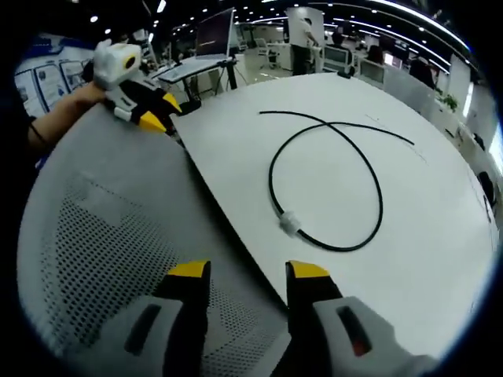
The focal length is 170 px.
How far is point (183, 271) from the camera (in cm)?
9.1
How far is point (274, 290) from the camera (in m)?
0.198
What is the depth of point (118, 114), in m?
0.173
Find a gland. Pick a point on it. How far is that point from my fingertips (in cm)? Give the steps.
Where the fingertips would meet: at (256, 266), depth ≈ 12.5 cm
Gland: at (290, 224), depth ≈ 23.3 cm
Forward = object depth - fingertip depth = 23.3 - 12.5 = 10.8 cm
Right of the fingertips ≈ 5.2 cm
Down from the fingertips ≈ -1.3 cm
Distance = sqrt(forward^2 + right^2 + down^2) = sqrt(10.8^2 + 5.2^2 + (-1.3)^2) = 12.1 cm
